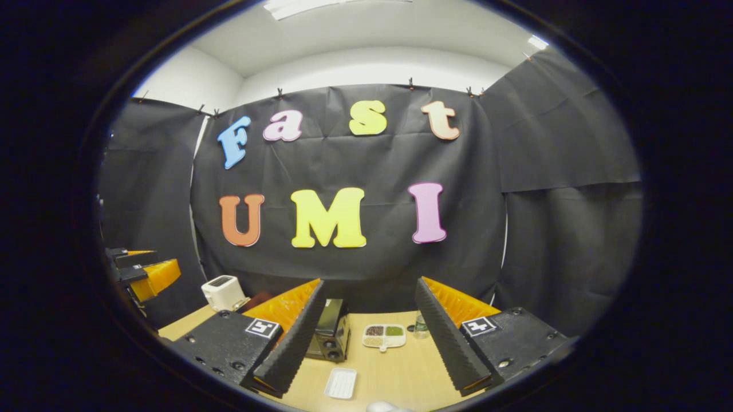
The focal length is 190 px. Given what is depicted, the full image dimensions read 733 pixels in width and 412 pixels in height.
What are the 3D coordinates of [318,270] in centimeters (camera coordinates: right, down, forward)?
(-22.5, 31.9, 78.2)

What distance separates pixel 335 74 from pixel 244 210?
115.2 centimetres

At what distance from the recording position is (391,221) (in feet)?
2.61

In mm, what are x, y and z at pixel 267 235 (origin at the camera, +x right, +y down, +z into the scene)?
(-479, 141, 784)

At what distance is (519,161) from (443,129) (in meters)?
0.44

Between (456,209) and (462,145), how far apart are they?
14.70 inches

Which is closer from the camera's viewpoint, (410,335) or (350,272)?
(410,335)

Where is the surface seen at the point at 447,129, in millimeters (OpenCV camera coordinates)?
(420, -477, 821)

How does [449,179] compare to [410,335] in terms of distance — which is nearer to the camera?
[410,335]

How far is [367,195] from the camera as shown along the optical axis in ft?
2.67

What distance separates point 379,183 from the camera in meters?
0.82

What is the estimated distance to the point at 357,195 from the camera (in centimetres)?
81.4

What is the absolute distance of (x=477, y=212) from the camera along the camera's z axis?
2.541ft

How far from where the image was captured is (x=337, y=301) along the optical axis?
547 millimetres

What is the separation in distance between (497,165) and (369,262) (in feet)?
2.84

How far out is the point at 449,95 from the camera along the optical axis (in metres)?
0.86

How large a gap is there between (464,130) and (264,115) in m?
1.17

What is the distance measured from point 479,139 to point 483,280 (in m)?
0.85

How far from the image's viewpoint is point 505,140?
0.69 metres

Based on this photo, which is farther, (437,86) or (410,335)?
(437,86)

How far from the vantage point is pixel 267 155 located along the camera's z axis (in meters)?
0.83
